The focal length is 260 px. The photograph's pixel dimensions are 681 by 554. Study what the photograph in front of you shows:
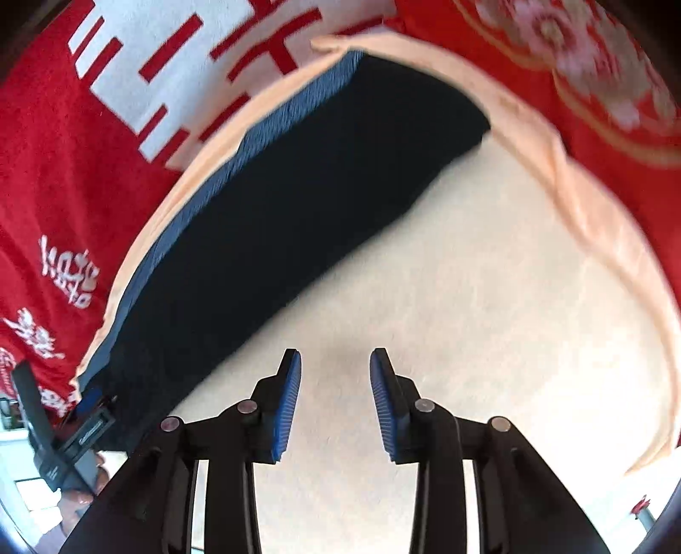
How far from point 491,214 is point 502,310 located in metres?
0.077

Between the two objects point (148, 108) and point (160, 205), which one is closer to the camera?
point (148, 108)

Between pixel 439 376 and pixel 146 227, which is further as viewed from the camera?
pixel 146 227

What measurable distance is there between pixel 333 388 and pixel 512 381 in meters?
0.145

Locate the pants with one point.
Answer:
(297,191)

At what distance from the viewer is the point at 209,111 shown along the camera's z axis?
219 mm

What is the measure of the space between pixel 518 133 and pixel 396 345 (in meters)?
0.235

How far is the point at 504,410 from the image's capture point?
0.514ft

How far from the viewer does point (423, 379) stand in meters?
0.182

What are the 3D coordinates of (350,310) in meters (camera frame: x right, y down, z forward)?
(0.013, 0.017, 0.207)

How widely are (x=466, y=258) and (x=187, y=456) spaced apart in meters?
0.204

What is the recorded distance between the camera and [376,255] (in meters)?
0.204

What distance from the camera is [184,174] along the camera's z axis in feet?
0.904

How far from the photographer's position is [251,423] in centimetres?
7.5

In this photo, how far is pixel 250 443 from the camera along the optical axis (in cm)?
6.8

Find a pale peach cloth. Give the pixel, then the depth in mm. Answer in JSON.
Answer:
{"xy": [489, 298], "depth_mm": 173}

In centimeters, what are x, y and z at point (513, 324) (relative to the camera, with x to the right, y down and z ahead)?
(13.5, 2.7, 16.4)

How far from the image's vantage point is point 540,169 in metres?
0.165

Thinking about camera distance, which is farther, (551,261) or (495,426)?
(551,261)
